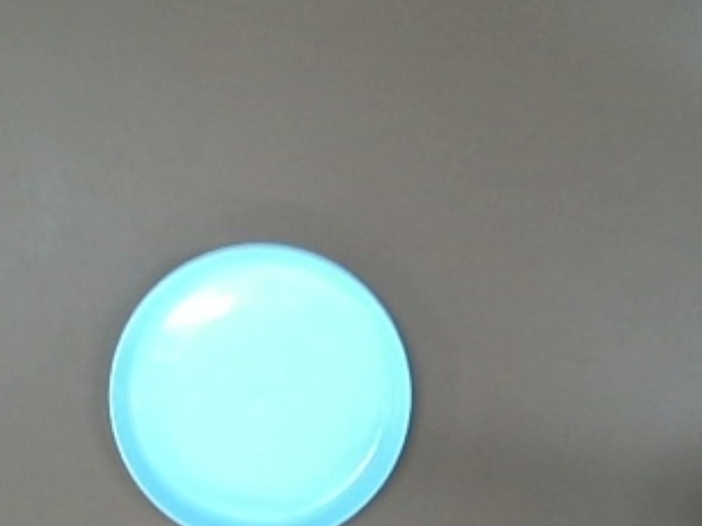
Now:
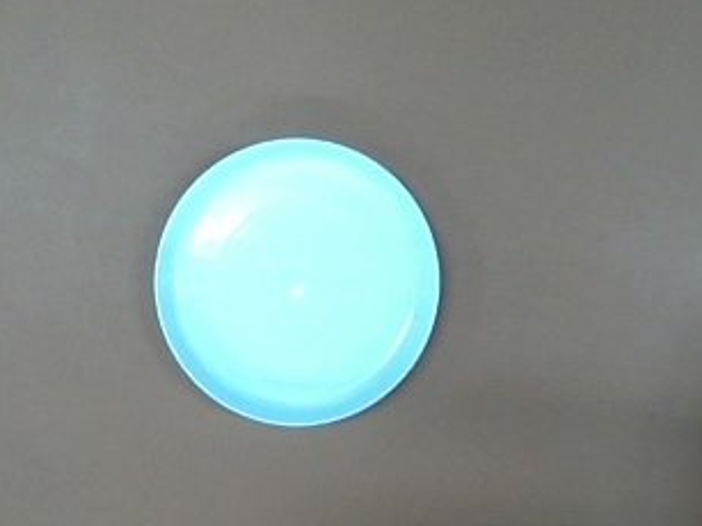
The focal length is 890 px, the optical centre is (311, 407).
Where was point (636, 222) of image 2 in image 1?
[617, 347]
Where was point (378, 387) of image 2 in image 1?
[341, 507]
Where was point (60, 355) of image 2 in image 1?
[6, 456]
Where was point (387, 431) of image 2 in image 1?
out of view
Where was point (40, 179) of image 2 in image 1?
out of view
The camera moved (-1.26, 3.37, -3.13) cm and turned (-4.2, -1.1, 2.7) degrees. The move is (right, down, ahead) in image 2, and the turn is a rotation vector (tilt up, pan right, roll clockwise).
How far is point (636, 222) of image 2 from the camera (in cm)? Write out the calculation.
Match in image 1: (617, 347)
Lens distortion: small
With the camera's turn undone = (617, 347) rotated by (4.2, 1.1, -2.7) degrees = (634, 265)
Parallax in y = 265 - 222 = 43 px
Pixels from centre = 265 - 407 = -142 px
Depth = (focal length * move down - pixels from centre * move ahead) / parallax = (890 * 3.37 - (-142) * (-3.13)) / 43 = (2999.3 - 444.46) / 43 = 2554.84 / 43 = 59.4 cm
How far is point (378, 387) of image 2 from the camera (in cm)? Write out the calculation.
Match in image 1: (341, 507)
Lens distortion: small
With the camera's turn undone = (341, 507) rotated by (4.2, 1.1, -2.7) degrees = (361, 440)
Parallax in y = 440 - 387 = 53 px
Pixels from centre = 440 - 407 = 33 px
Depth = (focal length * move down - pixels from centre * move ahead) / parallax = (890 * 3.37 - 33 * (-3.13)) / 53 = (2999.3 - (-103.29)) / 53 = 3102.59 / 53 = 58.5 cm
